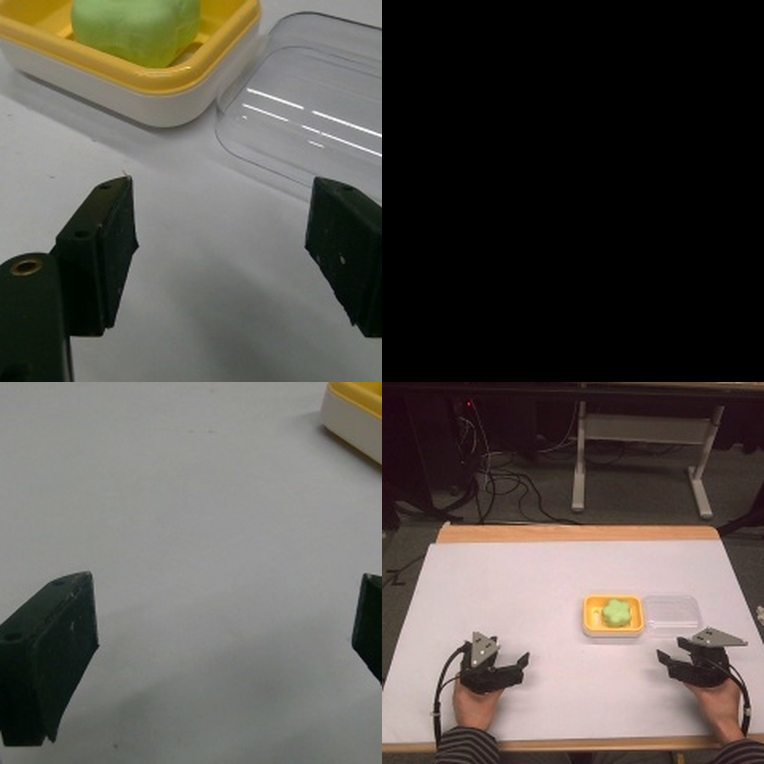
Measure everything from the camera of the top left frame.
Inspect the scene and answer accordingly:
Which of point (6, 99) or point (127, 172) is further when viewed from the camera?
point (6, 99)

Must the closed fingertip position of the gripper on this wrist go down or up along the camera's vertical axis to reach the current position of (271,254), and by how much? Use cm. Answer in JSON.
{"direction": "down", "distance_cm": 1.8}

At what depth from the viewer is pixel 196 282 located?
0.13 metres

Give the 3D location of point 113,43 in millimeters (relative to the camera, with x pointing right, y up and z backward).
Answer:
(-36, 69, -161)

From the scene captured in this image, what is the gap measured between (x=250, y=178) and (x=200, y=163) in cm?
2.5

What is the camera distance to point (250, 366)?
0.11 metres

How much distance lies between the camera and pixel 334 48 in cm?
20.3

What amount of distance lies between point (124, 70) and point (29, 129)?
6.7cm

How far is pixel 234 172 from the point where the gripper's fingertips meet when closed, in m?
0.05

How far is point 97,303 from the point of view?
0.07 metres

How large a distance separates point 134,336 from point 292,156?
0.10m

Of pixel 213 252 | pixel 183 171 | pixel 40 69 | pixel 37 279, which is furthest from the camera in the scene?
pixel 40 69

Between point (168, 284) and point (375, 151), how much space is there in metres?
0.11

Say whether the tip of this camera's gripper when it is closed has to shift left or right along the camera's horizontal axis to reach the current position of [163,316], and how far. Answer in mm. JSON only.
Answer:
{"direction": "left", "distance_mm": 19}

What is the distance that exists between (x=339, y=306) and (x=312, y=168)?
0.06m

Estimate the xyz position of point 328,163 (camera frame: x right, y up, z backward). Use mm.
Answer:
(62, 13, -156)

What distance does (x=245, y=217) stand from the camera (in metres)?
0.14

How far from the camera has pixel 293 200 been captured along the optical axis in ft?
0.48

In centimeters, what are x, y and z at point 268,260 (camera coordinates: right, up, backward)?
(3.0, -2.7, -13.3)

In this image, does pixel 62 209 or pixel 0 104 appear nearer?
pixel 62 209

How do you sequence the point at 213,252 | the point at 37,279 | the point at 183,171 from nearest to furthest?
the point at 37,279 < the point at 213,252 < the point at 183,171

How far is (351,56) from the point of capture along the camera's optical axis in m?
0.20

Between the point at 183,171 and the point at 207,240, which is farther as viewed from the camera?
the point at 183,171

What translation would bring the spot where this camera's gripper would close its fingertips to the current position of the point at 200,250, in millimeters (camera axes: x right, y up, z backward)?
(-6, -17, -24)

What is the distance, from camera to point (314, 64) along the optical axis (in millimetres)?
195

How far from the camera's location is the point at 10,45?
0.18m

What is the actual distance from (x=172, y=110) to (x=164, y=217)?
0.05m
